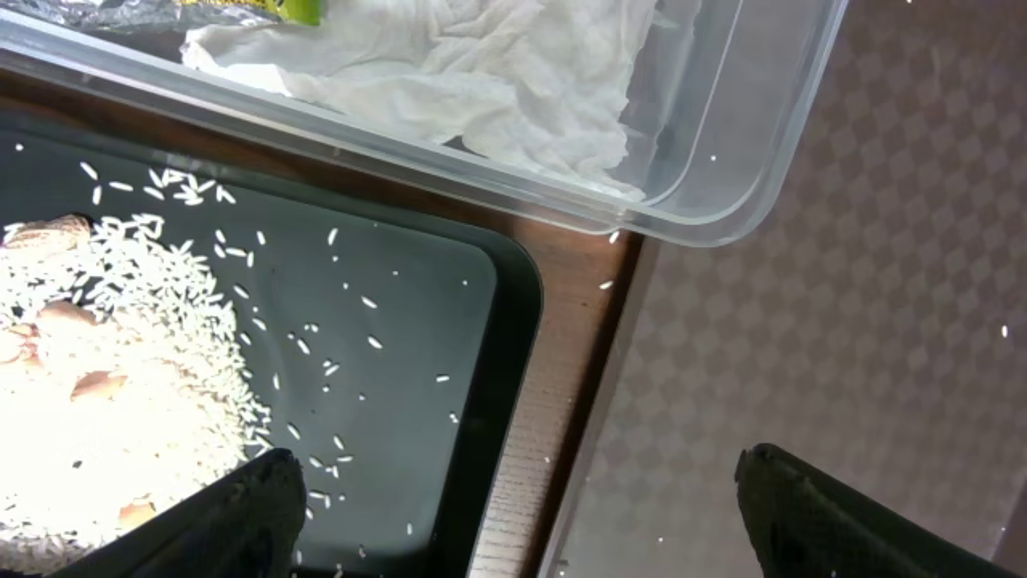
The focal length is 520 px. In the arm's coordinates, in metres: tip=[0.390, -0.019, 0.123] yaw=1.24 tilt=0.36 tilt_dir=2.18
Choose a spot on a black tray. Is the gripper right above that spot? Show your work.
Black tray: pixel (480, 378)
Going straight down, the gripper lands at: (448, 319)
Error right in the image: about 0.013 m
Error up in the image: about -0.026 m
Image right, in the arm's axes = (cos(yaw), sin(yaw)) = (cos(1.24), sin(1.24)) = (0.325, 0.946)
Image up, in the arm's axes = (-sin(yaw), cos(yaw)) = (-0.946, 0.325)
Move = error right * image right + error up * image up = 0.013 * (0.325, 0.946) + (-0.026) * (-0.946, 0.325) = (0.029, 0.004) m
Goal = tip + move = (0.390, -0.019) + (0.029, 0.004) = (0.419, -0.015) m
Distance to move = sqrt(0.029^2 + 0.004^2) = 0.029 m
Lined up (within 0.02 m)? 0.029 >= 0.02, so no
